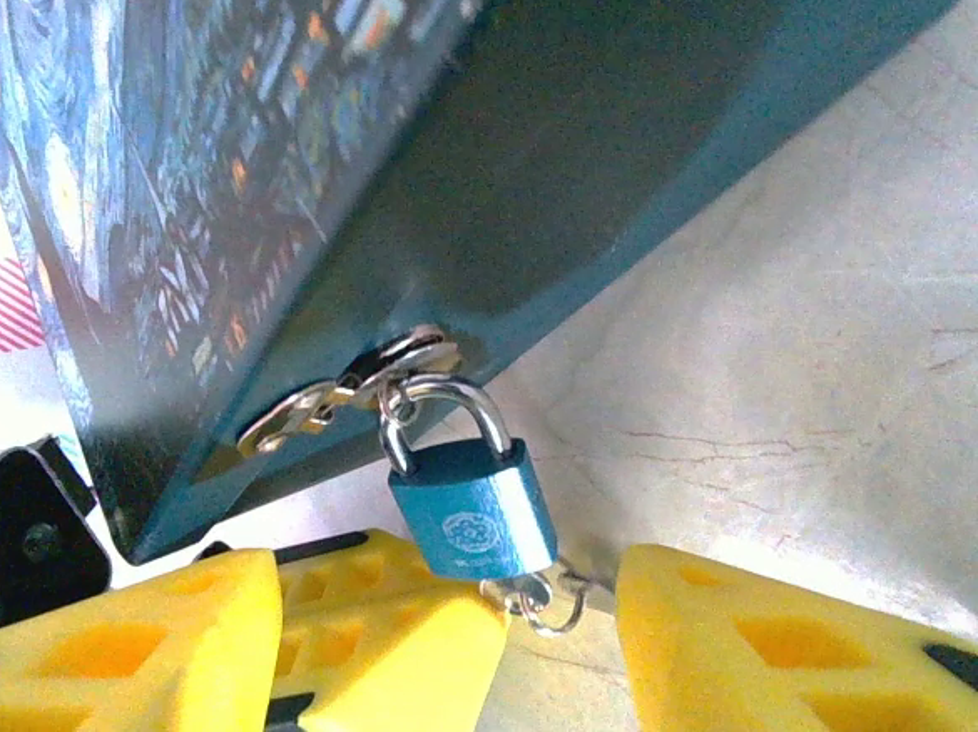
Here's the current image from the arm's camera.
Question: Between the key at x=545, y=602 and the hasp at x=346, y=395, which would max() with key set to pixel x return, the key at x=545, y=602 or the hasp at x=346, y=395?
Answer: the key

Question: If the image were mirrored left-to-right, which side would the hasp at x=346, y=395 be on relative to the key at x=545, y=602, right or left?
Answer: right

